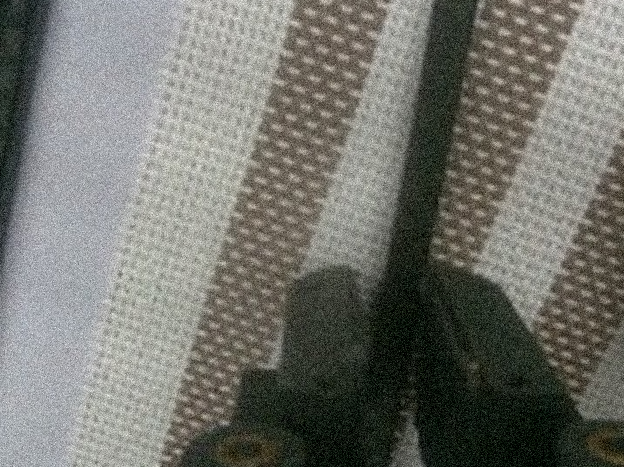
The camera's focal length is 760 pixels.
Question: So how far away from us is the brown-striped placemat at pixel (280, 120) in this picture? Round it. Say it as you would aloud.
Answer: Ten centimetres.

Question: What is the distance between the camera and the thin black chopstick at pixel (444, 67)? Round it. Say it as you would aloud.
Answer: Ten centimetres.

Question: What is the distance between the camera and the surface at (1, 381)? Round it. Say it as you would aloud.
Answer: Twelve centimetres.

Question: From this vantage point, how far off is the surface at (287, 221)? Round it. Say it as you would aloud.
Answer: Eleven centimetres.

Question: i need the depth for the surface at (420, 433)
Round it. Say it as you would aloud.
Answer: Nine centimetres.

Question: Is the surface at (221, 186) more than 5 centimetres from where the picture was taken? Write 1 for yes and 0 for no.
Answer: 1

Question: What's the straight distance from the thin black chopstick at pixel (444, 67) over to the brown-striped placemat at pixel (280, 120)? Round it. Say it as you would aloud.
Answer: Two centimetres.

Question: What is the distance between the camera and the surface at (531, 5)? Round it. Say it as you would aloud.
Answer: Nine centimetres.

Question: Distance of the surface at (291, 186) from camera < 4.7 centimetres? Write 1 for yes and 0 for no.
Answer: 0

